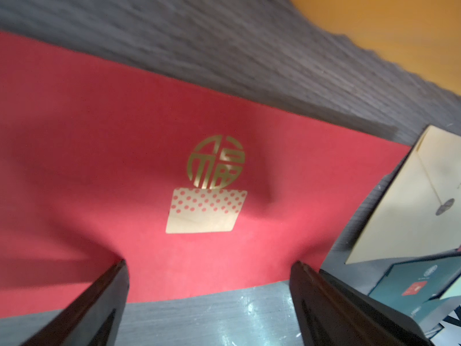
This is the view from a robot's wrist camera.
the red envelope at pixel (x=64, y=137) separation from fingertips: 81 millimeters
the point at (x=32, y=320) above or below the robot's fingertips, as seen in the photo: below
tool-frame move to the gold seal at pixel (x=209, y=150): 2 millimeters to the right / 59 millimeters up / 8 millimeters forward
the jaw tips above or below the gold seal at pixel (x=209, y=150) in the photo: below
